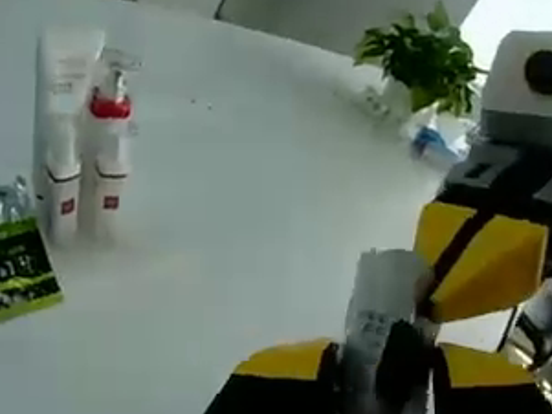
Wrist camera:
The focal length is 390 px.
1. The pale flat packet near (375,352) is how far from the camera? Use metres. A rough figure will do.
It's roughly 0.10 m from the lens.
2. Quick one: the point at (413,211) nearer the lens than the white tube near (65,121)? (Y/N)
N
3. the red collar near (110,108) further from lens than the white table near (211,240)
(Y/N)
N
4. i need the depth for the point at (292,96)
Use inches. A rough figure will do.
35 in, roughly.
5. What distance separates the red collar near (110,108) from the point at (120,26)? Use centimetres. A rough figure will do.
61 cm
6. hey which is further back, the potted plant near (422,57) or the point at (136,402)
The potted plant near (422,57) is farther.
